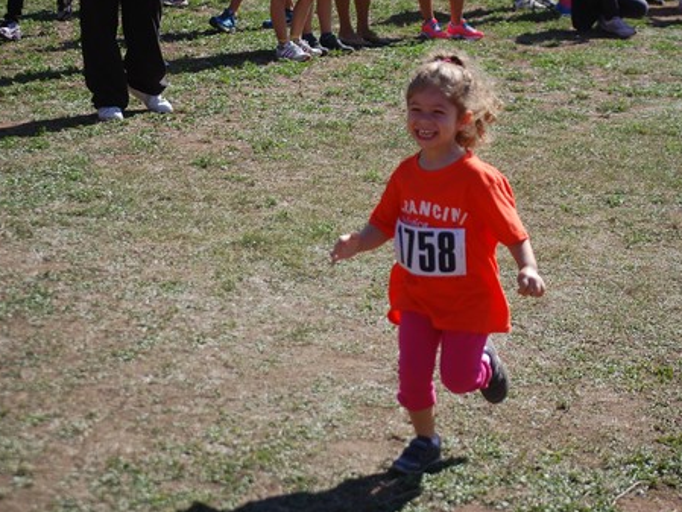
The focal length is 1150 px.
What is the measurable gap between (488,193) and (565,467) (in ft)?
3.80

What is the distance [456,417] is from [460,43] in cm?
707

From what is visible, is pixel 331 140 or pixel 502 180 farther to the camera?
pixel 331 140

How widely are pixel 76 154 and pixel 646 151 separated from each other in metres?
4.07

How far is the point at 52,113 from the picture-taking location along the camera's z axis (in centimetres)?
827

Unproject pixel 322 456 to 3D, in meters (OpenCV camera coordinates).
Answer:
(-0.07, 0.77, 4.42)

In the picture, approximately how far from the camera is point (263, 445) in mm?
4427

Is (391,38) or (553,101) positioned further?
(391,38)

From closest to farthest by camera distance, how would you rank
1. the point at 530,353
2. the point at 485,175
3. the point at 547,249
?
the point at 485,175
the point at 530,353
the point at 547,249

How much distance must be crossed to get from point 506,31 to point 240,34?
2845mm

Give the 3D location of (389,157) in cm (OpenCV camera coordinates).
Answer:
(34, -68, 796)

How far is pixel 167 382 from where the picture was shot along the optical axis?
15.8 ft

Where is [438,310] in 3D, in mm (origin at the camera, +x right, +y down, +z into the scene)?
(359, 202, 4259)

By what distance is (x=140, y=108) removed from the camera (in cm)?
855

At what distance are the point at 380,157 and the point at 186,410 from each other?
368cm

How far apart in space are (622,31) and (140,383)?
8.68 metres

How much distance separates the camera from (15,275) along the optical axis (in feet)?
18.7

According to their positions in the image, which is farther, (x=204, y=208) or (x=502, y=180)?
(x=204, y=208)

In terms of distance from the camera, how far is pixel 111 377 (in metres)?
4.81

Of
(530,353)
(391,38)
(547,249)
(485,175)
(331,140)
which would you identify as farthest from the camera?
(391,38)

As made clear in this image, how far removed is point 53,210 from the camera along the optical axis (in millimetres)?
6553

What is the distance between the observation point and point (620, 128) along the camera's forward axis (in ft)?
29.3

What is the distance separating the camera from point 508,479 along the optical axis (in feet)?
14.4
